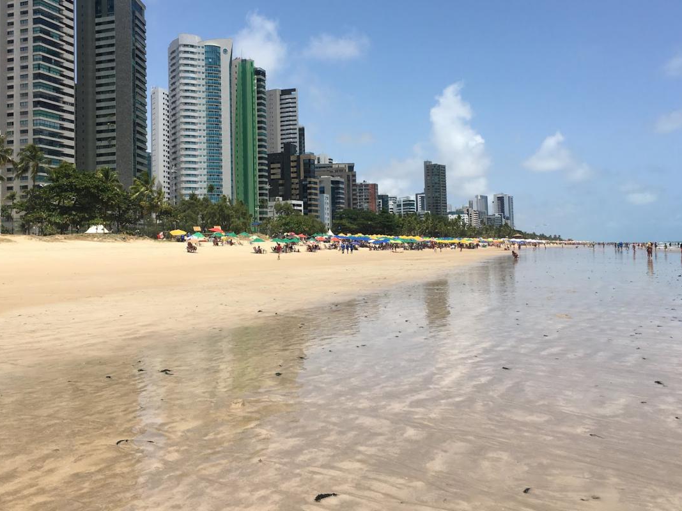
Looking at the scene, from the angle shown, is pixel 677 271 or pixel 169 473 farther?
pixel 677 271

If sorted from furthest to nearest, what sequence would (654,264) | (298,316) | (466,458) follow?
1. (654,264)
2. (298,316)
3. (466,458)

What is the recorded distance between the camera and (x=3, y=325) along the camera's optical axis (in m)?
11.9

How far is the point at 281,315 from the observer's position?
1412 cm

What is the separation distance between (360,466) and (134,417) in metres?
3.12

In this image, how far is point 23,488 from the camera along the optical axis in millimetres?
3986

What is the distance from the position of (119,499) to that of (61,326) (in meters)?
9.84

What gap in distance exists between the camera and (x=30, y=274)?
26.0 m

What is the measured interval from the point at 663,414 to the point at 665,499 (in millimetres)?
2459

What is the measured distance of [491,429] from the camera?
534 cm

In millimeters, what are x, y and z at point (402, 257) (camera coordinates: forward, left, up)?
(64131, -8573, -333)

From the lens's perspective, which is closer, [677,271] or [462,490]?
[462,490]

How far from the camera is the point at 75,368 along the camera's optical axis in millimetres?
8166

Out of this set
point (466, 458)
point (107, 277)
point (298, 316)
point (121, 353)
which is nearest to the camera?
point (466, 458)

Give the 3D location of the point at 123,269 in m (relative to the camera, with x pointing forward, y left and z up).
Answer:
(32.13, 15.29, -1.02)

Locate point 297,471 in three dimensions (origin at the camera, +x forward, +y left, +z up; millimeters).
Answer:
(4285, 407, -2026)

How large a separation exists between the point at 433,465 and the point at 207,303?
13.3m

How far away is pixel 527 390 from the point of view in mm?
6837

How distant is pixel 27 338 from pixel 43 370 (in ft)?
10.4

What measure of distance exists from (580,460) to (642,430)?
1.41m

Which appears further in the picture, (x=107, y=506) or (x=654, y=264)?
(x=654, y=264)

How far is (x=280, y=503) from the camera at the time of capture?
12.2 feet

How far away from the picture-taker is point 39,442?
499 centimetres
